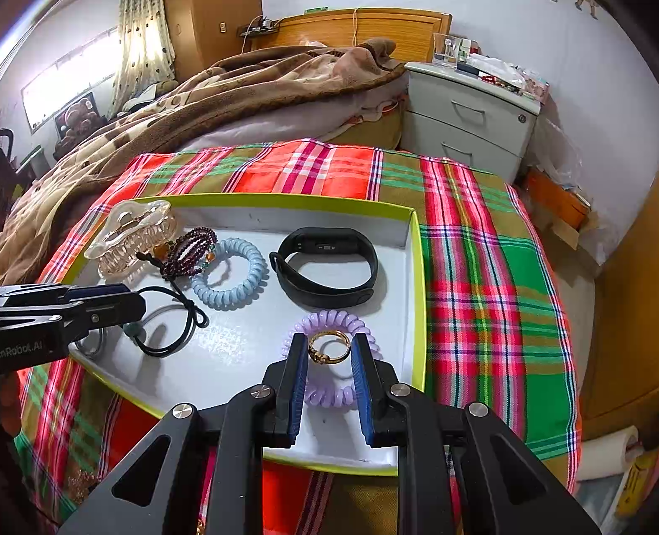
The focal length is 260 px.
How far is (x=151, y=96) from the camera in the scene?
142.0 centimetres

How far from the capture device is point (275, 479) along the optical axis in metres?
0.092

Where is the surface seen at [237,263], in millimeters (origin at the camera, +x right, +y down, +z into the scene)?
(-66, -3, 176)

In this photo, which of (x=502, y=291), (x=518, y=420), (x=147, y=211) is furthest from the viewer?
(x=147, y=211)

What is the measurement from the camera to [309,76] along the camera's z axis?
0.762 metres

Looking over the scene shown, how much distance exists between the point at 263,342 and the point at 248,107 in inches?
19.95

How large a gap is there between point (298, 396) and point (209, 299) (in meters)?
0.101

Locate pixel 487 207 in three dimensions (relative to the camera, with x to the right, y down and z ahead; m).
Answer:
(0.154, -0.060, 0.214)

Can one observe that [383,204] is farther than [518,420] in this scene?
Yes

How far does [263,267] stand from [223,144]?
406mm

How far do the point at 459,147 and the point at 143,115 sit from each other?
118.8cm

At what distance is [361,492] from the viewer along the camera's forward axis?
3.44 inches

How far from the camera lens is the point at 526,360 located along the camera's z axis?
0.398 feet

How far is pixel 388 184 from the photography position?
0.745ft

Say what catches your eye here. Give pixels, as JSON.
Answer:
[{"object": "lilac coil tie", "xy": [329, 321]}]

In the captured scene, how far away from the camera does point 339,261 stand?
0.174 meters

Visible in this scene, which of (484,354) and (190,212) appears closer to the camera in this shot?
(484,354)

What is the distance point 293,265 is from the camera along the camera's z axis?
173 millimetres
